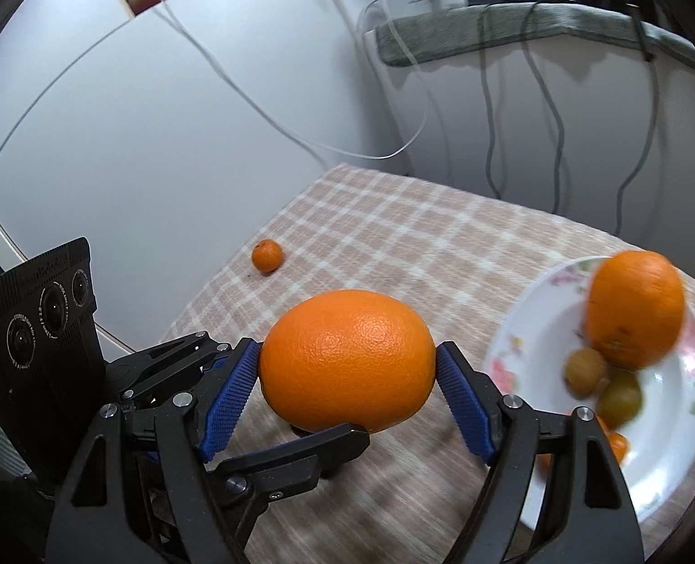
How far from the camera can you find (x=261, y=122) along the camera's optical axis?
342 mm

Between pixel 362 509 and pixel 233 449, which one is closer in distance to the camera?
pixel 362 509

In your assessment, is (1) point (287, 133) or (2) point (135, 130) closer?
(2) point (135, 130)

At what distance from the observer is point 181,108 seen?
10.27 inches

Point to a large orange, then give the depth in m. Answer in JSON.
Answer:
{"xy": [347, 359], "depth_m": 0.092}

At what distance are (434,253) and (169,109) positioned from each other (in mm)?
361

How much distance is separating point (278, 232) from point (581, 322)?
36.1 centimetres

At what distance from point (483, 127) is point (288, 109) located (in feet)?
1.009

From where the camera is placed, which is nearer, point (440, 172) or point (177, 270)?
point (177, 270)

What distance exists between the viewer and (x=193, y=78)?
249 mm

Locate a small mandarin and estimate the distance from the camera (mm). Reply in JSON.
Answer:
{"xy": [267, 255], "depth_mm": 312}

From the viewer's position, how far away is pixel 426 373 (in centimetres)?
10.0

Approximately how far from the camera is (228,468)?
68 millimetres

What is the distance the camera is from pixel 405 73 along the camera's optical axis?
0.367 meters

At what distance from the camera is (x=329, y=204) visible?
14.48 inches

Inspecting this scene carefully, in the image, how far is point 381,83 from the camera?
1.372 feet

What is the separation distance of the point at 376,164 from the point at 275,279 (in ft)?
1.070

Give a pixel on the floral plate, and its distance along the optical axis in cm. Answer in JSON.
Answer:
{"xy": [547, 302], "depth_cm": 14.5}

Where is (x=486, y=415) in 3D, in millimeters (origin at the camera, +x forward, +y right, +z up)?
(67, 40, -39)

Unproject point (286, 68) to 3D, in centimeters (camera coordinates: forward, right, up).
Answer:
(32.2, -9.1, 32.0)
